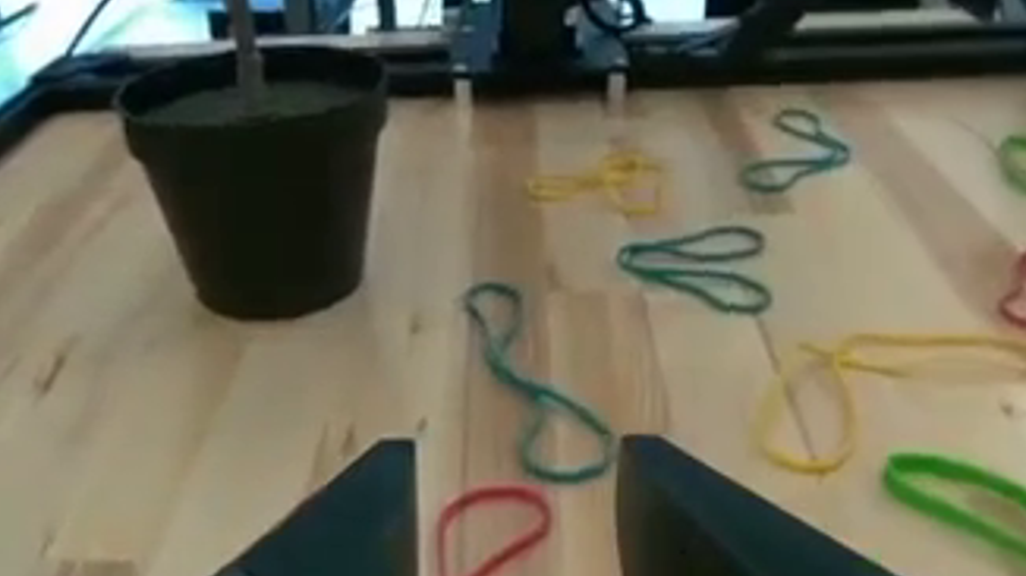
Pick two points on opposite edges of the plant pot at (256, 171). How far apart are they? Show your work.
Physical size ≈ 9.7 cm
Edges: (152, 184), (372, 184)
Size in the image = 372 - 152 = 220 px
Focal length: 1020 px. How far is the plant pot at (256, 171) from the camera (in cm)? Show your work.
Depth = focal length · physical size / size in the image = 1020 · 9.7 / 220 = 45.0 cm
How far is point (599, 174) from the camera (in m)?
0.593
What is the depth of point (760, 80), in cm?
73.1
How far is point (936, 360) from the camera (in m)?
0.405
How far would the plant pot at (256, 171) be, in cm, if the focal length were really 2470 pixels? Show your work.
Depth = focal length · physical size / size in the image = 2470 · 9.7 / 220 = 108.9 cm
